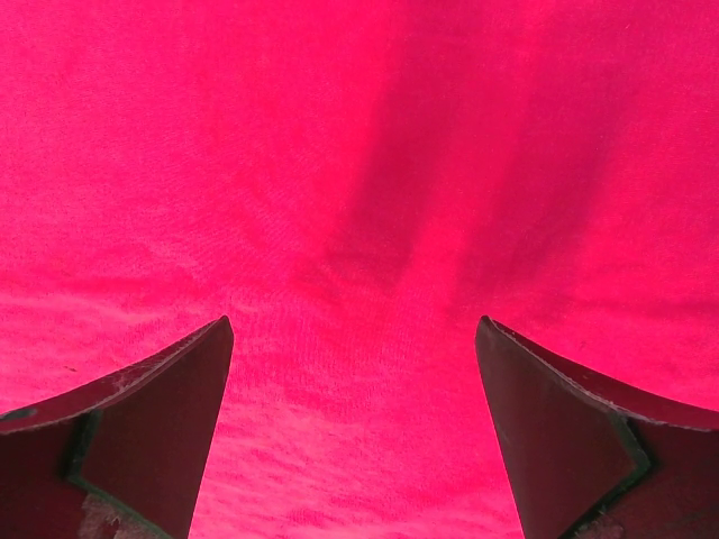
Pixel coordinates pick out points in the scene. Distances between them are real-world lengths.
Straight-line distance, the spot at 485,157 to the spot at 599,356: nine centimetres.
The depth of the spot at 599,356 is seventeen centimetres.
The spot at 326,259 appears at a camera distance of seventeen centimetres.
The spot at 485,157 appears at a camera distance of fifteen centimetres.
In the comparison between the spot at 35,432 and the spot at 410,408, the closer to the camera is the spot at 35,432.
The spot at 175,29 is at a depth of fifteen centimetres.
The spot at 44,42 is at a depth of sixteen centimetres.
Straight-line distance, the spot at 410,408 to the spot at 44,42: twenty centimetres.
